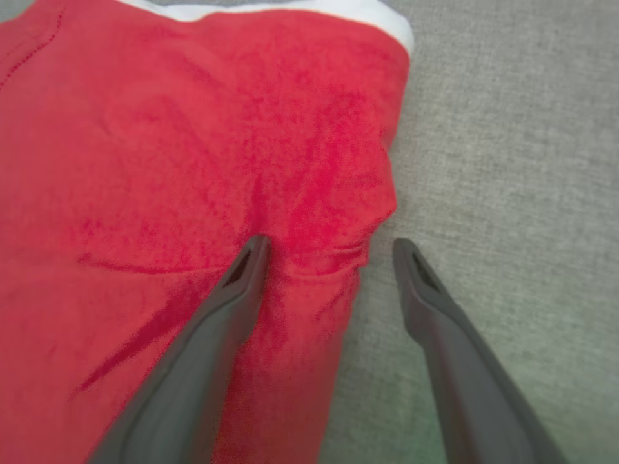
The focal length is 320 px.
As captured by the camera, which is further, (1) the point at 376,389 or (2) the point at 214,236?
(2) the point at 214,236

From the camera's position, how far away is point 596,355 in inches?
3.17

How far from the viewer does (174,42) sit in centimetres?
13.5

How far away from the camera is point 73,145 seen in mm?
136

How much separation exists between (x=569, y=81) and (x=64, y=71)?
0.212 m

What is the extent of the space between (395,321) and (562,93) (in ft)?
0.318

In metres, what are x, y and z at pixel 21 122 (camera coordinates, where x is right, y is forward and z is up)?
(-0.134, 0.149, 0.051)

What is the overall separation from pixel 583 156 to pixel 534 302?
0.050m

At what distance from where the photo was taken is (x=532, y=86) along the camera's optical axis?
10.1 cm

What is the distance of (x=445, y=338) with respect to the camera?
6.8cm

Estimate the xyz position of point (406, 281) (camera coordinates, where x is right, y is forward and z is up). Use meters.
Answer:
(0.027, 0.085, -0.014)

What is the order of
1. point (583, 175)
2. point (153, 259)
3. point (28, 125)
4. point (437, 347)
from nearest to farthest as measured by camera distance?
1. point (437, 347)
2. point (583, 175)
3. point (153, 259)
4. point (28, 125)

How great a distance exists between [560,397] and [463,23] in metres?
0.132

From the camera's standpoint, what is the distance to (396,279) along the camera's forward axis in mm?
93

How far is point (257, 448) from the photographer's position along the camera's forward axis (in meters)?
0.100

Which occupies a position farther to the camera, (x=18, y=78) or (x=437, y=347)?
(x=18, y=78)

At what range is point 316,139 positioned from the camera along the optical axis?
10.9cm
